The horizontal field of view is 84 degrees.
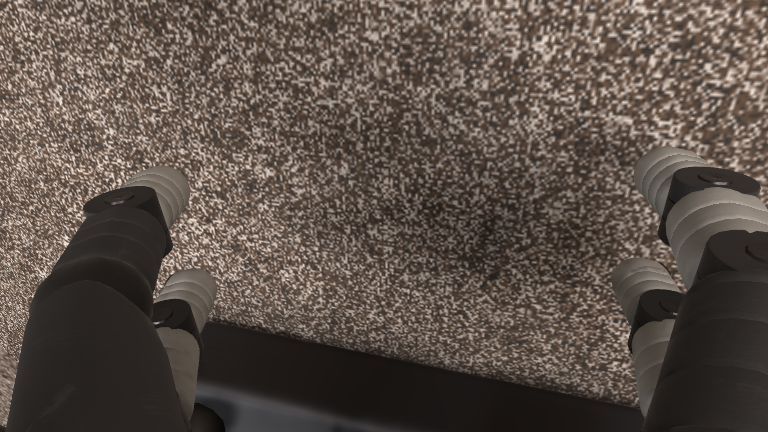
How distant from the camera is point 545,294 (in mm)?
208

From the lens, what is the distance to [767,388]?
0.046 metres

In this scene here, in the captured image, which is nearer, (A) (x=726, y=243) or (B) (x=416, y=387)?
(A) (x=726, y=243)

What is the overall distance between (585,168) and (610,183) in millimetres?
12

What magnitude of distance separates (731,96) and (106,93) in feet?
0.912

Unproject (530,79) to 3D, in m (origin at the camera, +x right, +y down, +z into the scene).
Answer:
(0.057, -0.053, 0.168)

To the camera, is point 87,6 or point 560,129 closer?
point 560,129

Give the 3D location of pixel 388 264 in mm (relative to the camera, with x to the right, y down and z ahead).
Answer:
(2, 25, 225)

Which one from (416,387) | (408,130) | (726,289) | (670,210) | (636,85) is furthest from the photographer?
(416,387)

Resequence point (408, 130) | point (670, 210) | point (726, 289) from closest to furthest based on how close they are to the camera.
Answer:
point (726, 289)
point (670, 210)
point (408, 130)

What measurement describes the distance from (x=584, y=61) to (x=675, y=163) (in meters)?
0.068

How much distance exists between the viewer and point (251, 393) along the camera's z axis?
0.227 meters

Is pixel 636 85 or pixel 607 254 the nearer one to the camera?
pixel 636 85

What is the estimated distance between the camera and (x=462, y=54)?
0.559 feet

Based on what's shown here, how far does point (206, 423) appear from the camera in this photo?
0.759 ft

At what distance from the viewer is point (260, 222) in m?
0.235

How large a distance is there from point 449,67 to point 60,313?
5.98 inches

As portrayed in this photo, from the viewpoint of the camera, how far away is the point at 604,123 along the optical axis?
0.551ft

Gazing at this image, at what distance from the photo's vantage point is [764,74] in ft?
0.485

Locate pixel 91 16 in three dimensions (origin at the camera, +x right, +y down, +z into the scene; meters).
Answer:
(-0.140, -0.096, 0.206)

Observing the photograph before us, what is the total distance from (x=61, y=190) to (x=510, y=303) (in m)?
0.273

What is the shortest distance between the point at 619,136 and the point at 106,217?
0.568 feet

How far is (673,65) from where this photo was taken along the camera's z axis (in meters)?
0.154
